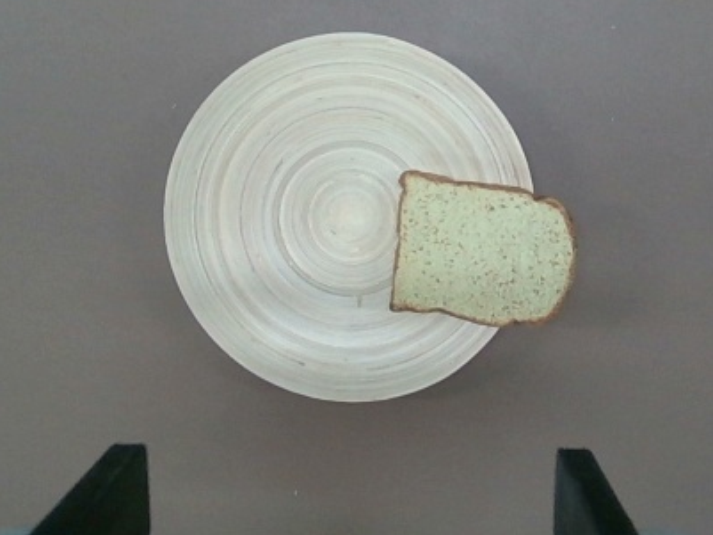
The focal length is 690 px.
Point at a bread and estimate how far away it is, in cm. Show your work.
Location: (486, 251)
Edges: (398, 239), (575, 267)
Size in the image = √((575 - 398)² + (267 - 239)²) = 179 px
True size ≈ 14.0 cm
Depth = focal length × true size / size in the image = 690 × 14.0 / 179 = 54.0 cm
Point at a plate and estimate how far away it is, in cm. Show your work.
Location: (292, 159)
Edges: (297, 391), (385, 37)
Size in the image = √((385 - 297)² + (391 - 37)²) = 365 px
True size ≈ 29.6 cm
Depth = focal length × true size / size in the image = 690 × 29.6 / 365 = 56.0 cm
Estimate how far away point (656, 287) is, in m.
0.58
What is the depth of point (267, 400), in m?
0.61
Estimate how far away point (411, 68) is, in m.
0.54
